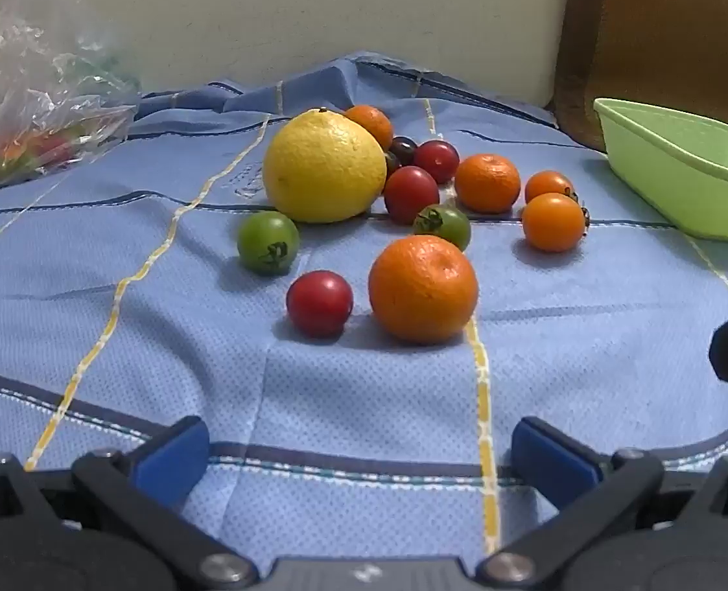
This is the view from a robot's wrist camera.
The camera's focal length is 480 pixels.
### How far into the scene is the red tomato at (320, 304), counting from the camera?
About 7.2 inches.

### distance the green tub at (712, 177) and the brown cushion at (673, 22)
About 13.1 inches.

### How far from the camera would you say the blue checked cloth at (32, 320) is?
About 7.7 inches.

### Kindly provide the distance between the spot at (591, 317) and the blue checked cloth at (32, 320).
About 10.4 inches.

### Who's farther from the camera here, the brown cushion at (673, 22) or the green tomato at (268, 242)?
The brown cushion.

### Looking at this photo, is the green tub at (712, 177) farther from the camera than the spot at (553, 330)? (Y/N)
Y.

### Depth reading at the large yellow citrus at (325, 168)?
About 9.2 inches.

